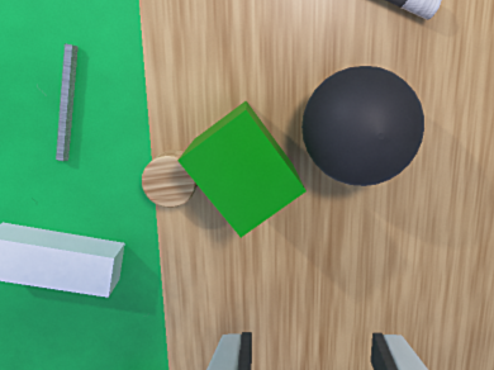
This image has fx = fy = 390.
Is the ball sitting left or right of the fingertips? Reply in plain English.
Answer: The lateral correction needed for the ball is to the right.
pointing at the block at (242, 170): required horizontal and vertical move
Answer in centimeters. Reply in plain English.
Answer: Pointing the fingers straight at the block at (242, 170) calls for a shift of 2.4 cm to the left and 1.9 cm up.
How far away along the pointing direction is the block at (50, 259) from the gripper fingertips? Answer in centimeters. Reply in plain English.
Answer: The remaining forward travel before the fingers are even with the block at (50, 259) is 13.9 cm.
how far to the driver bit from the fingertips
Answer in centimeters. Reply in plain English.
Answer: The driver bit sits 20.8 cm from the gripper's fingertips.
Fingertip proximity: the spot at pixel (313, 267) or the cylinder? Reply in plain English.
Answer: Of the two candidates, the spot at pixel (313, 267) and the cylinder, the one nearest the TCP is the cylinder.
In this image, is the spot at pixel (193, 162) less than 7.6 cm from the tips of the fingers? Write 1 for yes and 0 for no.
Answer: 0
